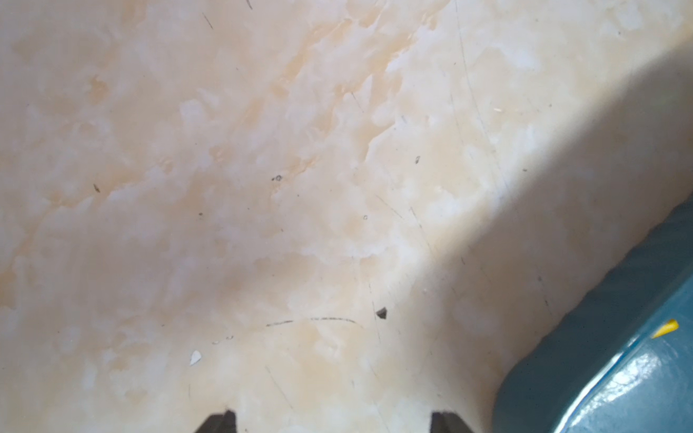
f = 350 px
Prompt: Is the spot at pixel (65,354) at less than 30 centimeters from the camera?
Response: yes

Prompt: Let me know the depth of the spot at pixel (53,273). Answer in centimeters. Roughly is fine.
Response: 18 centimeters

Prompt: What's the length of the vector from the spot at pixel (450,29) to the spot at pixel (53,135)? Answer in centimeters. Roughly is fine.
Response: 23 centimeters

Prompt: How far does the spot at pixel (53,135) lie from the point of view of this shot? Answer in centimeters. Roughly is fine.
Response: 19 centimeters

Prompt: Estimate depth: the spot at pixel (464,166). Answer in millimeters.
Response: 198 millimeters

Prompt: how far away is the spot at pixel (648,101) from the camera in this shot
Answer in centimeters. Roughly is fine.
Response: 21 centimeters

